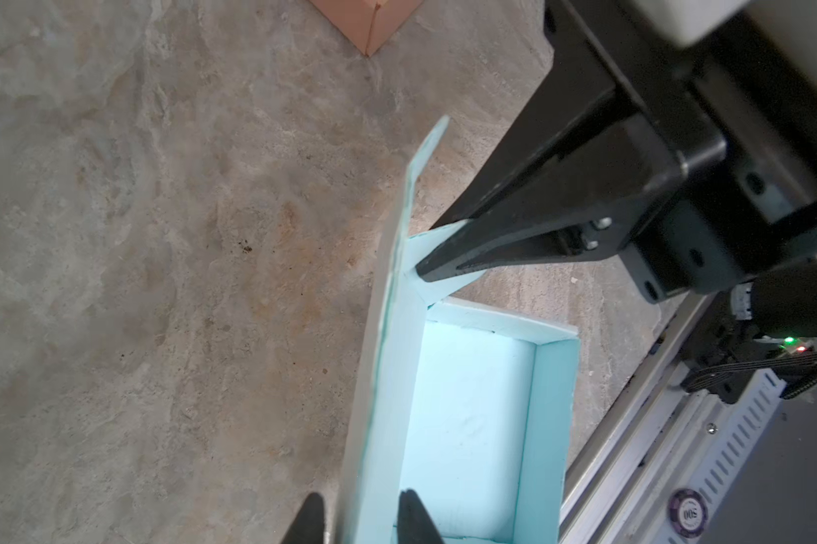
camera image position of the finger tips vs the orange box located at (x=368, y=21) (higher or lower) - lower
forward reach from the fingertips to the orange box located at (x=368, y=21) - 275 mm
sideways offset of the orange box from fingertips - 11 mm to the right
